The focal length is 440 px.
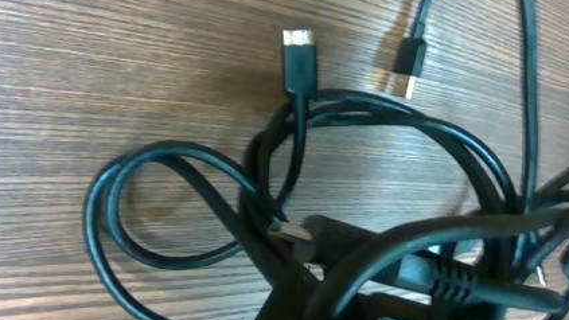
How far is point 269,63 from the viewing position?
0.20 m

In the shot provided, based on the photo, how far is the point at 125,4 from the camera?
164mm

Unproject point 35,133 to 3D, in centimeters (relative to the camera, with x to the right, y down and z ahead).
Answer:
(-9.1, -1.0, 16.7)

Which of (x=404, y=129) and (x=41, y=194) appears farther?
(x=404, y=129)

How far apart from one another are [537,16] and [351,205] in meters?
0.18

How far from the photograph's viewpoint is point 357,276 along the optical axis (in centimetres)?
8.1

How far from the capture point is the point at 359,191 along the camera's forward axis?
253 mm

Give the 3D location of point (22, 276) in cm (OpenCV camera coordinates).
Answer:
(-10.4, 4.6, 18.3)

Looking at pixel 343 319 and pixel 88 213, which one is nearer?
pixel 343 319

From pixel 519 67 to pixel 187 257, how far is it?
24.3 centimetres

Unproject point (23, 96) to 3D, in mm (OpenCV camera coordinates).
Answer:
(-92, -23, 160)

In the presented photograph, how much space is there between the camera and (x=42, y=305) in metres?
0.19

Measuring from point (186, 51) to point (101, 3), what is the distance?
35 mm

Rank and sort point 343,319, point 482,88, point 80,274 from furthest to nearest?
point 482,88
point 80,274
point 343,319

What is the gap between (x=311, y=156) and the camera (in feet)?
0.75

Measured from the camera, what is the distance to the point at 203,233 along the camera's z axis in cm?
21.5

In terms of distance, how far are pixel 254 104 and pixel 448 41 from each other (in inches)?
4.89

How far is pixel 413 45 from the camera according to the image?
0.23 m

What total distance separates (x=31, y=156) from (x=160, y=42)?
6.4cm

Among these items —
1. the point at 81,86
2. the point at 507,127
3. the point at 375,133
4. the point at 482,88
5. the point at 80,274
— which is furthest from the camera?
the point at 507,127

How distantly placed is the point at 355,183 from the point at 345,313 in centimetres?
18.0

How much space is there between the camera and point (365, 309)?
76mm

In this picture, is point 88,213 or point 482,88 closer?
point 88,213
